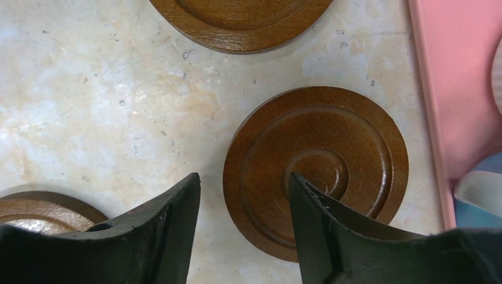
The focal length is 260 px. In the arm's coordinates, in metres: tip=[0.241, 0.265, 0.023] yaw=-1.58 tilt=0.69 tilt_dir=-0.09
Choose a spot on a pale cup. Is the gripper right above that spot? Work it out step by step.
Pale cup: at (479, 192)
Spot straight below the gripper: (244, 178)
Error right in the image ≈ 0.094 m
Error up in the image ≈ 0.009 m, after correcting for the viewing angle (in raw pixels, the point is below the landing spot)
Image right, in the arm's axes = (cos(yaw), sin(yaw)) = (cos(-1.58), sin(-1.58)) = (-0.009, -1.000)
Image up, in the arm's axes = (-sin(yaw), cos(yaw)) = (1.000, -0.009)
Move = error right × image right + error up × image up = 0.094 × (-0.009, -1.000) + 0.009 × (1.000, -0.009) = (0.008, -0.094) m
Goal = tip + move = (0.241, 0.265) + (0.008, -0.094) = (0.249, 0.171) m
Distance to move = √(0.008² + (-0.094)²) = 0.094 m
Lined up (within 0.02 m)? 0.094 ≥ 0.02, so no
